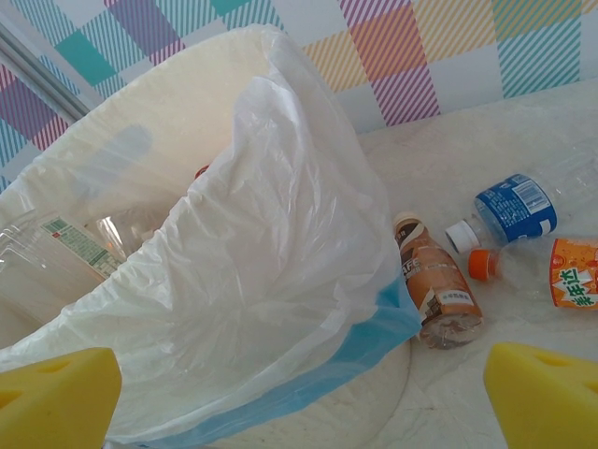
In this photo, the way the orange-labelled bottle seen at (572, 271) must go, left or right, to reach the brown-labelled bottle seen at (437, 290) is left.
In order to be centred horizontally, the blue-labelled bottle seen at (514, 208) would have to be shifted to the left.
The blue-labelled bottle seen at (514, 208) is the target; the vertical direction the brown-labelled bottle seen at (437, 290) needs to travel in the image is up.
